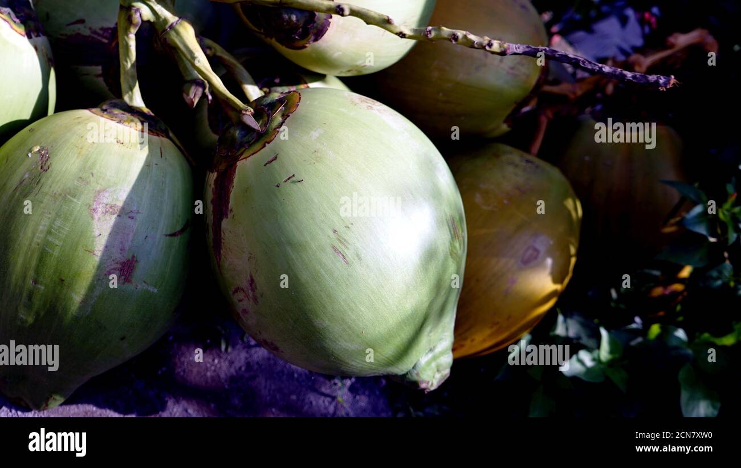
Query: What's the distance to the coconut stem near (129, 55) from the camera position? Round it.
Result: That's 69 centimetres.
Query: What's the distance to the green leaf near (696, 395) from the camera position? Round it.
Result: That's 82 centimetres.
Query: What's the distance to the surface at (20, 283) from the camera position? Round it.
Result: That's 65 centimetres.
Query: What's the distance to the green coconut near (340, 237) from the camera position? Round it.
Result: That's 64 centimetres.
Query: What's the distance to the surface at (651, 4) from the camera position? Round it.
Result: That's 106 centimetres.
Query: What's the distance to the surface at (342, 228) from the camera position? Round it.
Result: That's 64 centimetres.
